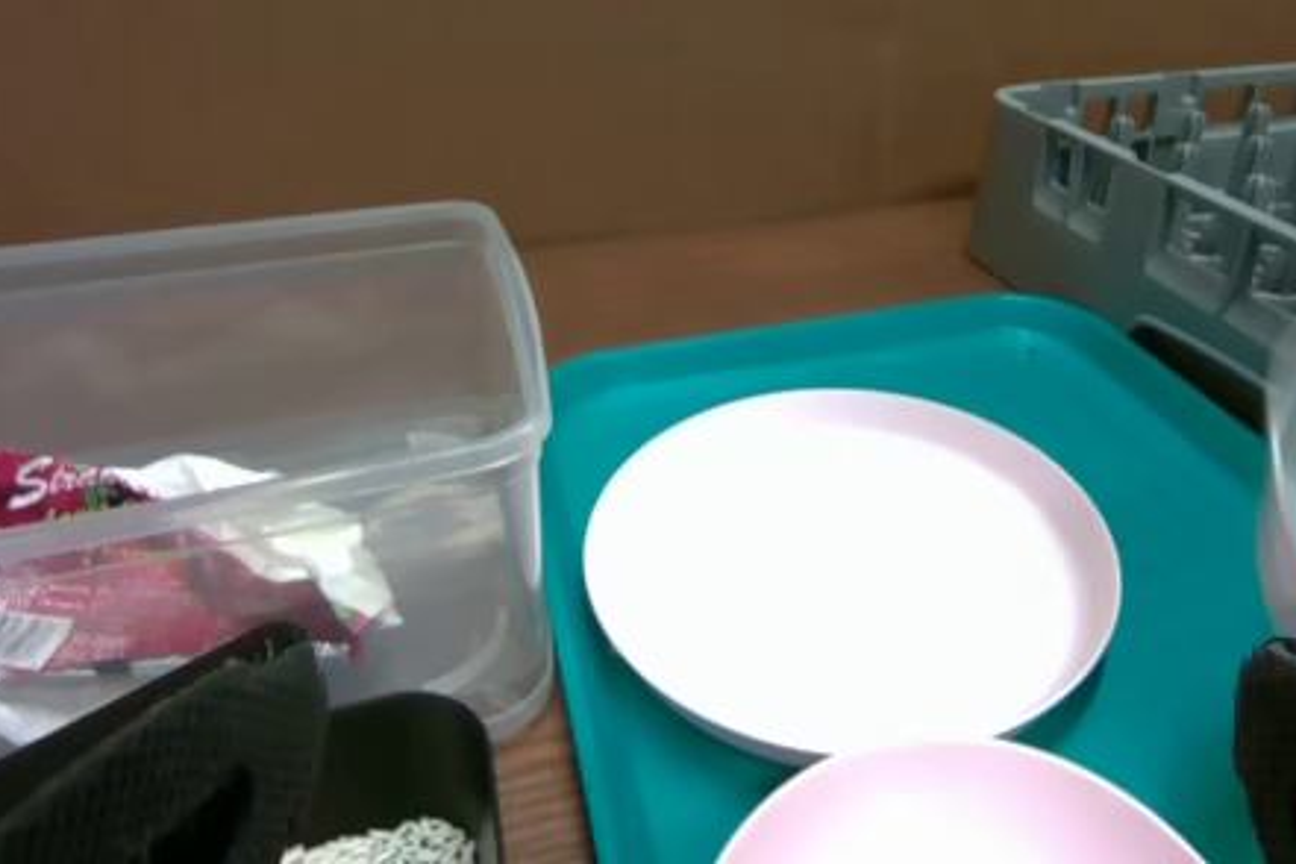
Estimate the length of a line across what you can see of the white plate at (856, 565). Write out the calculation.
True size ≈ 18.4 cm
Edge pixels: (595, 605), (1105, 534)
Apparent size = √((1105 - 595)² + (605 - 534)²) = 515 px
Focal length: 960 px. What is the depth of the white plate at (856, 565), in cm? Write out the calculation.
Distance from the camera = focal length · true size / apparent size = 960 · 18.4 / 515 = 34.3 cm
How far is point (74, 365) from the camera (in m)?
0.362
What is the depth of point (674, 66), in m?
0.586
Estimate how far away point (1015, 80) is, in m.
0.673
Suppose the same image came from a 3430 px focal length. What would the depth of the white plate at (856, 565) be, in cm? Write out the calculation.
Distance from the camera = focal length · true size / apparent size = 3430 · 18.4 / 515 = 122.5 cm
